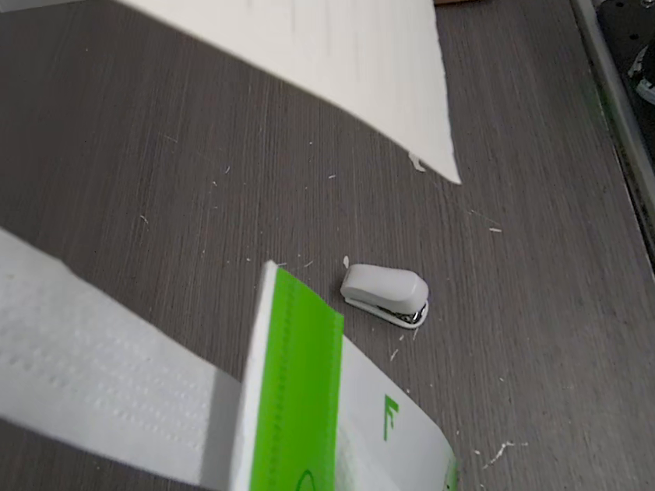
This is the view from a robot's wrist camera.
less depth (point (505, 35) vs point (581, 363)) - Point (581, 363).
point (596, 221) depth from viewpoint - 17.1 inches.
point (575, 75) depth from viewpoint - 20.0 inches.
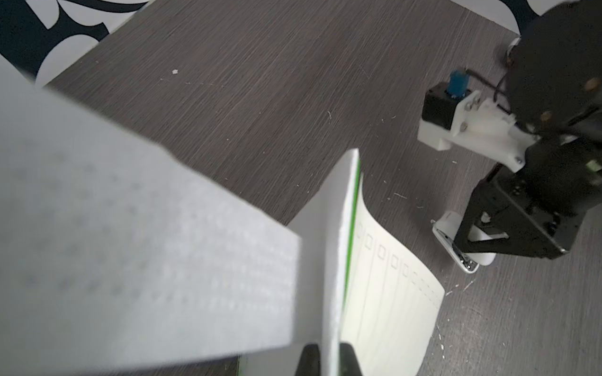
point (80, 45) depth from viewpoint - 17.9 inches.
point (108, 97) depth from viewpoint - 16.2 inches.
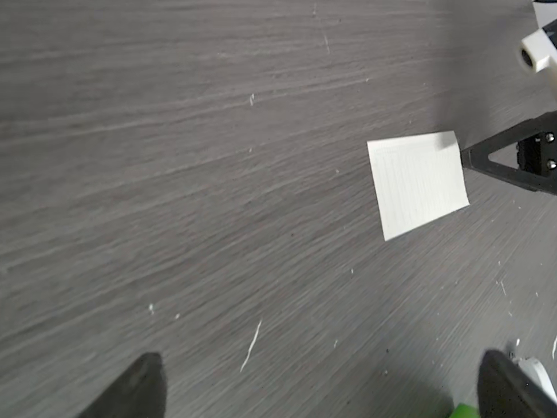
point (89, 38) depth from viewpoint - 6.7 inches.
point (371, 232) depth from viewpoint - 10.8 inches.
